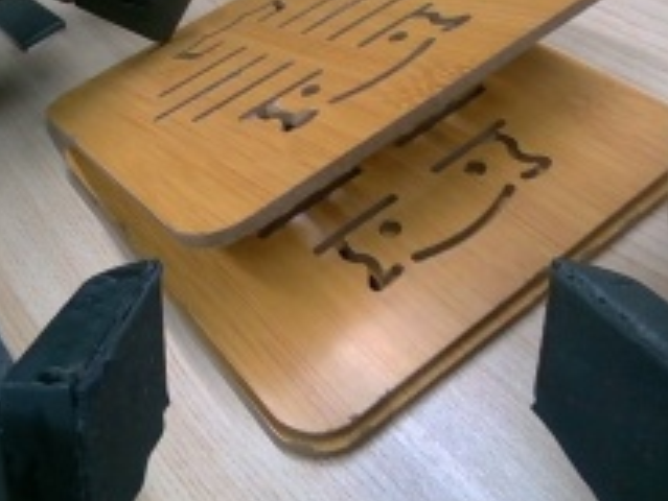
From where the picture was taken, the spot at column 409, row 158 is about 196 mm away.
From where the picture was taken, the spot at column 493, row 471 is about 147 mm away.
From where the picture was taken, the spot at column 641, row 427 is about 78 mm away.
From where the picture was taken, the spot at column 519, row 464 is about 147 mm away.
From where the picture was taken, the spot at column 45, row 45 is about 276 mm away.
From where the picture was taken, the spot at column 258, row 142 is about 168 mm away.
